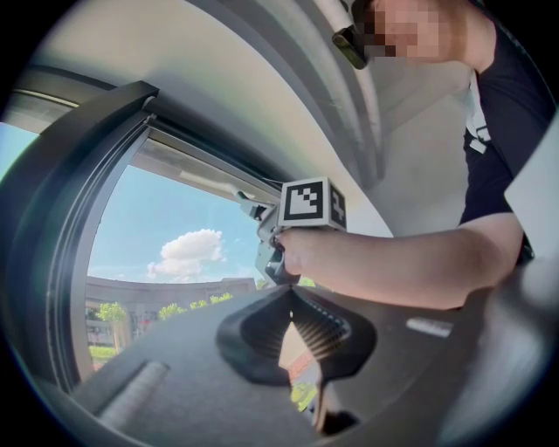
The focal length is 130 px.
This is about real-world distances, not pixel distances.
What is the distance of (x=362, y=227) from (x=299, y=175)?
42.7 cm

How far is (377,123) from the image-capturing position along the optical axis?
721mm

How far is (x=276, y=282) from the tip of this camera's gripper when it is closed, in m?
0.090

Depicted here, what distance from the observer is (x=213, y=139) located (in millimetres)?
304

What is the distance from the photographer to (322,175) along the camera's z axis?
29.19 inches

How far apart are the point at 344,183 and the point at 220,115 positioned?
2.191 feet

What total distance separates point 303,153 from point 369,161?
93.3 centimetres

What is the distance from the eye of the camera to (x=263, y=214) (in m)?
0.208

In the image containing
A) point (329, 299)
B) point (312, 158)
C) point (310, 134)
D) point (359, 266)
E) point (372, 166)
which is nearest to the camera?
point (329, 299)

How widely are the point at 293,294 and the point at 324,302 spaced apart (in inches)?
1.20

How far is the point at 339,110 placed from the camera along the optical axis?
1.982 ft

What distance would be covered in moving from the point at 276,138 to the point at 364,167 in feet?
3.576

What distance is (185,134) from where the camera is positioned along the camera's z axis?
244 mm

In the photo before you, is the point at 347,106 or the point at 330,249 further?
the point at 347,106

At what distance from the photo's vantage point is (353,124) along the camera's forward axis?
699 mm

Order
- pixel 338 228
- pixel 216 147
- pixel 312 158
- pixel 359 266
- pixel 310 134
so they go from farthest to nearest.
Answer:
pixel 312 158
pixel 310 134
pixel 216 147
pixel 338 228
pixel 359 266

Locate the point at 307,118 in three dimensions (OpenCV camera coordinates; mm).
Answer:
(88, -386, 424)

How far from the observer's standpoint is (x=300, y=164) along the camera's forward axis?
0.625 meters

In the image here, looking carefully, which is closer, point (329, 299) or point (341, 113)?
point (329, 299)

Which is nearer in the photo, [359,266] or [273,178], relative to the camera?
[359,266]

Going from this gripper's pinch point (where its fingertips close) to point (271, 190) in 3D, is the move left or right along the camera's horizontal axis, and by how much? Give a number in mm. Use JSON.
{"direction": "left", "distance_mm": 61}

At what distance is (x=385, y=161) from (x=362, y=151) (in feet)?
1.564

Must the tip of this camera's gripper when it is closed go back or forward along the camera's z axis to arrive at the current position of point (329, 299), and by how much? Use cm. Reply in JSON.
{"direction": "back", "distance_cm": 3.4}

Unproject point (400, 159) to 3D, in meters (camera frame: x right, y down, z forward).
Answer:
(1.461, -0.762, 1.246)

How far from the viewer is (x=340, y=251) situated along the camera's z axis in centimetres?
13.4

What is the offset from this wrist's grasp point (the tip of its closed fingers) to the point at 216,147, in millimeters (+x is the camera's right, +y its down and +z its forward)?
(-192, -250, 202)

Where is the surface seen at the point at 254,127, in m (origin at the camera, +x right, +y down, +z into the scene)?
(-0.102, -0.327, 0.402)
